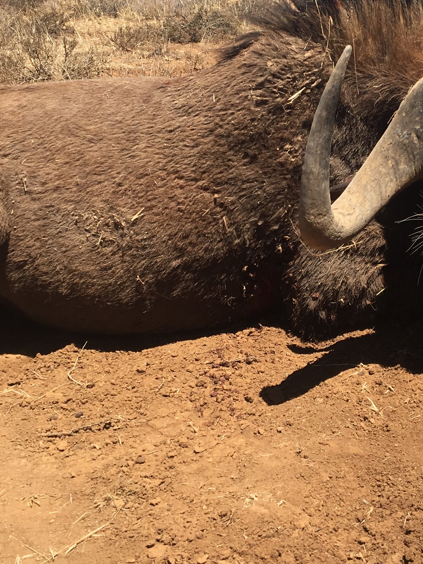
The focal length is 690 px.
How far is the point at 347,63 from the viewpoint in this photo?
9.47 feet

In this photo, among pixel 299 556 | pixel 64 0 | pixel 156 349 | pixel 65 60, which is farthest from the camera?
pixel 64 0

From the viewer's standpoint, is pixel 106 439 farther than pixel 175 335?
No

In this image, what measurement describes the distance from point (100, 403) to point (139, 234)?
0.91 metres

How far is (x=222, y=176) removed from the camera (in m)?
3.79

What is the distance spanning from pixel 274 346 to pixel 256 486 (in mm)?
1157

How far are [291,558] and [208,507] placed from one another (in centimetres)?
44

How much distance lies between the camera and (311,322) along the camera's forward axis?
152 inches

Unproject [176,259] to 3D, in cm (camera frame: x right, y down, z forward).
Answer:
(-19, -13, 387)

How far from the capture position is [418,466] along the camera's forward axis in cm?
278

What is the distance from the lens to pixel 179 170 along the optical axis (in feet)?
12.6

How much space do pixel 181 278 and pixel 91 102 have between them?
1203 millimetres

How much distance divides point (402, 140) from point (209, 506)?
1.75m

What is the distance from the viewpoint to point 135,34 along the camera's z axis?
11020 mm

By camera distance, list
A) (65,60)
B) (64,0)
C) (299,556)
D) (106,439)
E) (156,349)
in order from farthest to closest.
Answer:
(64,0) > (65,60) > (156,349) > (106,439) > (299,556)

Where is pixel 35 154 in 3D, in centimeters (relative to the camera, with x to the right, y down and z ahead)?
(-100, -74, 398)

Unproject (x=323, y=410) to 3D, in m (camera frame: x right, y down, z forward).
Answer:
(0.53, 0.59, 3.25)

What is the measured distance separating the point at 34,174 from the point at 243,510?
86.6 inches

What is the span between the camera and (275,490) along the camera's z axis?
2853 mm

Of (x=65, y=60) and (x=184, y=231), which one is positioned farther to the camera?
(x=65, y=60)

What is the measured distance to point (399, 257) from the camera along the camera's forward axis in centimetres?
362

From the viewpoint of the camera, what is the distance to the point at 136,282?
154 inches

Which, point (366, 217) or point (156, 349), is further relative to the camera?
point (156, 349)
